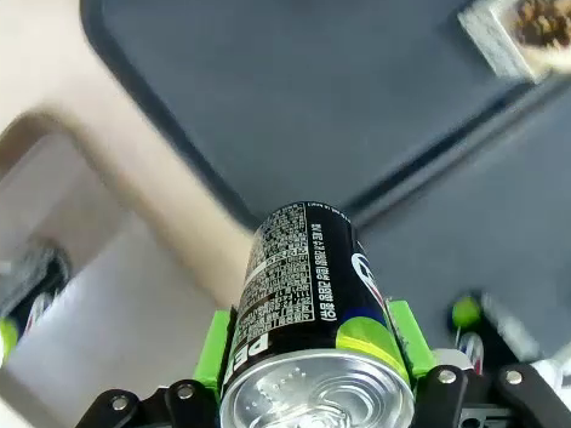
[request] How far does pixel (x=213, y=399) lie from the point of view of this shot?
[reply] ~10.2 cm.
[request] Could you estimate how far the drink can at (x=298, y=277) is from the camera?
[reply] ~13.3 cm.
[request] Range to pixel (x=182, y=244)?
[reply] ~32.6 cm.
[request] Does pixel (x=530, y=120) sit beyond the 15 cm mark from the camera? Answer yes or no.
[reply] Yes.
